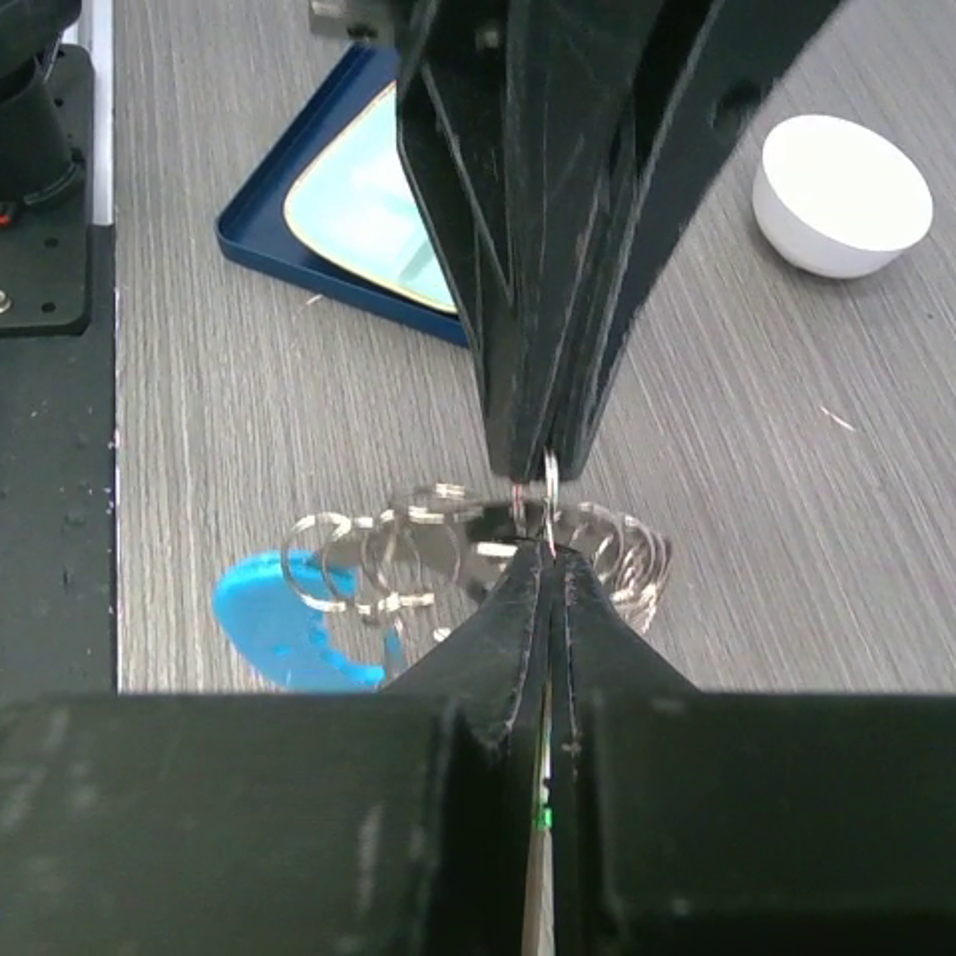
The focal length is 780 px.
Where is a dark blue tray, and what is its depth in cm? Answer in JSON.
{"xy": [253, 238], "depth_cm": 41.2}
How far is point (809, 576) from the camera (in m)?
0.393
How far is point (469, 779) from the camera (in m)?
0.042
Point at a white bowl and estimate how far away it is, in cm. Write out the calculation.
Position in the image: (843, 204)
Opposite edges: (771, 132), (895, 256)
Size in pixels = √((895 − 771)² + (256 − 132)²) = 175 px
Physical size ≈ 10.8 cm
Distance = focal length × physical size ÷ size in pixels = 780 × 10.8 ÷ 175 = 48.1 cm
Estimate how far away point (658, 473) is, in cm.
40.2
